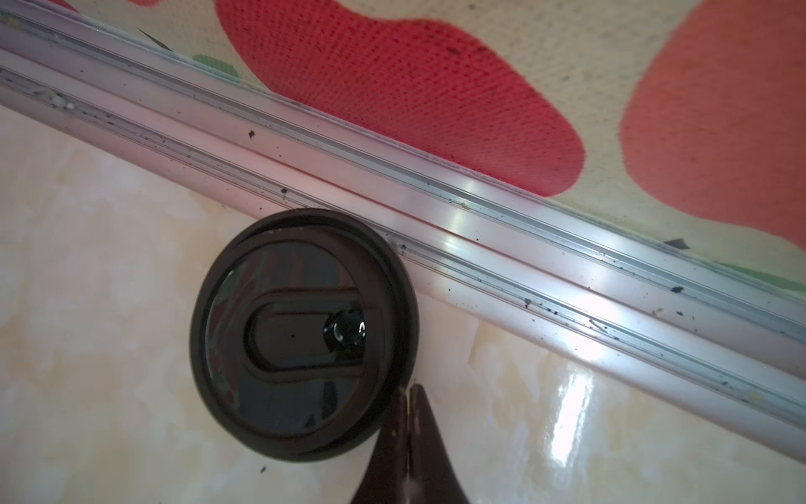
Say whether the arm needs to shift left or right to align with the lid near 303,326.
Answer: left
Do the fingers need to come up or go down in the wrist cam's view to aim at the lid near 303,326?
Answer: up
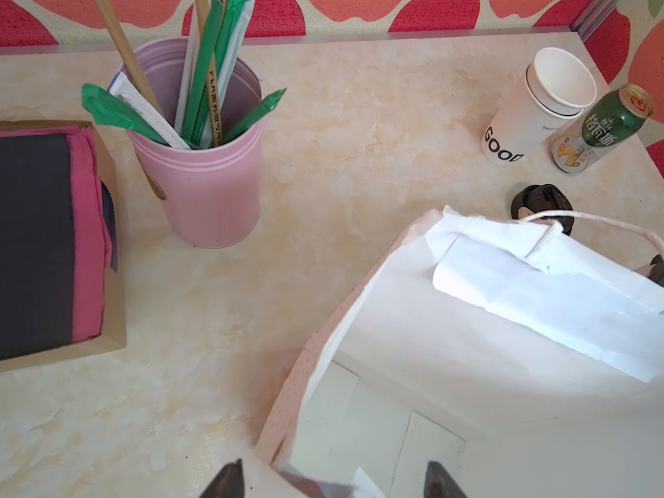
Say whether the arm needs to shift left or right to align with the paper bag near 493,305.
Answer: right
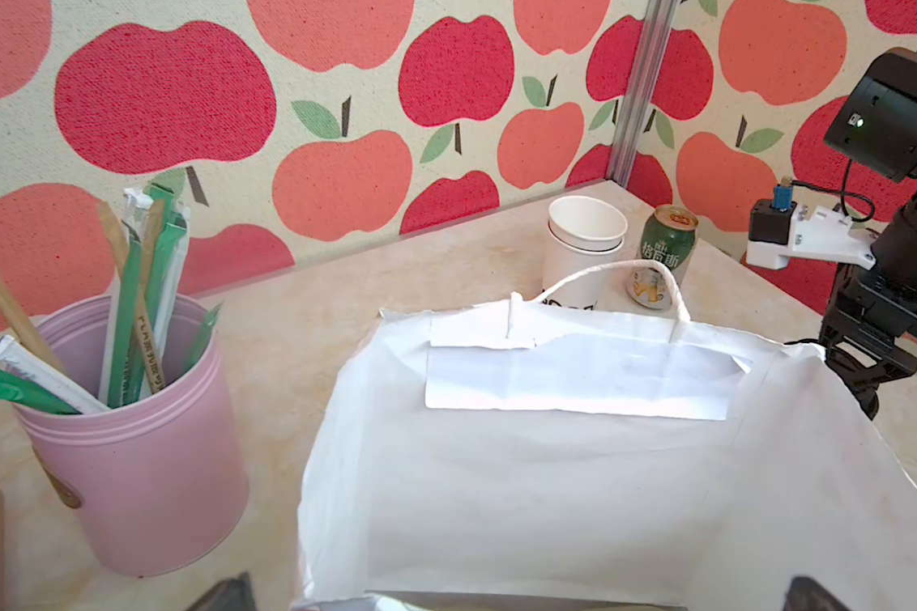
Say whether the arm needs to shift left or right to align with the paper bag near 584,456.
Answer: right
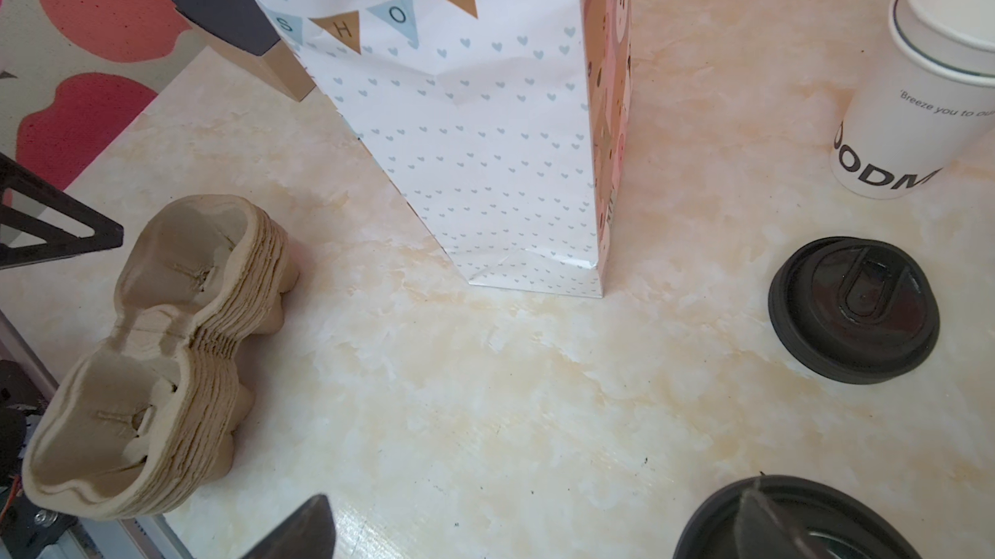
Say whether the arm needs to shift left or right to align with the lid near 853,306.
Answer: right
